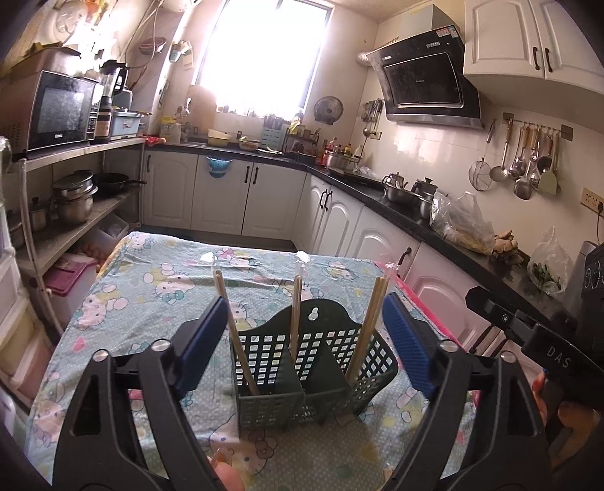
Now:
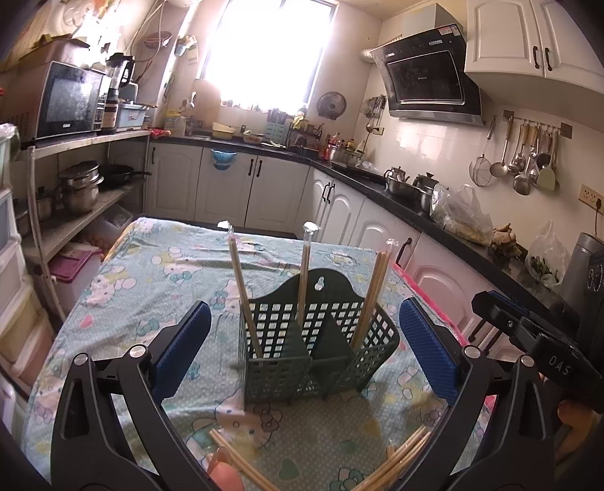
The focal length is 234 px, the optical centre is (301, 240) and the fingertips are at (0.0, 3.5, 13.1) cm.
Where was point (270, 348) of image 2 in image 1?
[263, 375]
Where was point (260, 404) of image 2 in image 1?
[254, 431]
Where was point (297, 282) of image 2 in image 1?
[289, 314]
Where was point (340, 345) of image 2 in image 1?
[335, 375]
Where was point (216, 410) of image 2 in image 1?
[210, 438]
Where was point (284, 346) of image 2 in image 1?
[278, 375]
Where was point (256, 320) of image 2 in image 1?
[248, 352]
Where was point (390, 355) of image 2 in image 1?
[389, 382]
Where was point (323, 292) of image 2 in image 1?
[317, 321]
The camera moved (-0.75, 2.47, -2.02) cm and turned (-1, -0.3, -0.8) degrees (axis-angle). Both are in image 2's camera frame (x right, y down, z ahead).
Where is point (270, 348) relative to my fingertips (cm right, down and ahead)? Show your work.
Same point in image 1: (263, 375)
Lens distortion: too large to triangulate
Depth ≈ 29.1 cm
Right of the camera ≈ -4.3 cm
Down from the camera ≈ 14.6 cm
From the fingertips = (right, down, depth) − fingertips = (-4.3, 14.6, 29.1) − (0.0, 3.5, 13.1) = (-4.3, 11.1, 16.0) cm
Between the fingers? no
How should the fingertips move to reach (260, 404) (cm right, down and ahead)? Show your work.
Same point in image 1: (254, 431)
Lens distortion: too large to triangulate
Depth ≈ 23.1 cm
Right of the camera ≈ -5.1 cm
Down from the camera ≈ 20.0 cm
From the fingertips = (right, down, depth) − fingertips = (-5.1, 20.0, 23.1) − (0.0, 3.5, 13.1) = (-5.1, 16.5, 10.0) cm
Between the fingers? no
